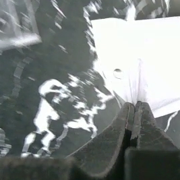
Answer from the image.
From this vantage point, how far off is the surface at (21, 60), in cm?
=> 25.8 cm
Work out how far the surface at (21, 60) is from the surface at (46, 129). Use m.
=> 0.064 m
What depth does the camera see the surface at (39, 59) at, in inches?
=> 10.0 in
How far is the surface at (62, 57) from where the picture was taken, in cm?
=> 24.8 cm
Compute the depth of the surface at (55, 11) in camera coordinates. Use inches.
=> 9.4 in
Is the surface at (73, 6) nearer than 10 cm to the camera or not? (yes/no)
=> no
